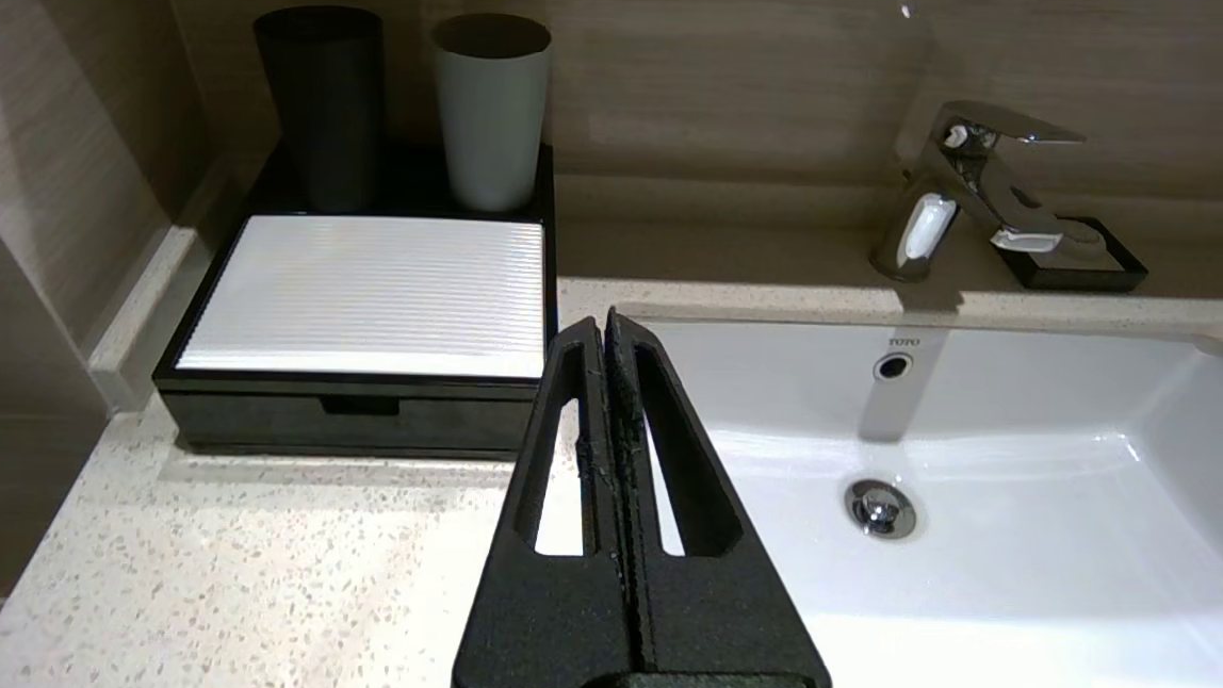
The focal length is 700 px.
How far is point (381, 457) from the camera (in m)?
0.412
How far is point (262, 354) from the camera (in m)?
0.373
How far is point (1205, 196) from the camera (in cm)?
57.5
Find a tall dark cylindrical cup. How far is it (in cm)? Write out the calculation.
Pixel: (320, 41)
Opposite edges: (277, 111), (383, 107)
Span in the image = sqrt((383 - 277)^2 + (111 - 107)^2) = 106 px
Actual span: about 6.5 cm
Depth = focal length * actual span / span in the image = 700 * 6.5 / 106 = 42.9 cm
